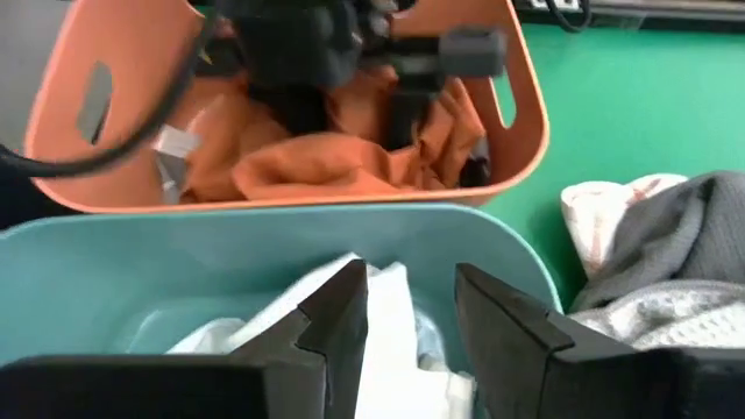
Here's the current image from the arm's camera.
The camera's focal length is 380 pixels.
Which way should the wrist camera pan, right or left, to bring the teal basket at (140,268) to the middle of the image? left
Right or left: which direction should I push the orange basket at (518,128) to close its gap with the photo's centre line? left
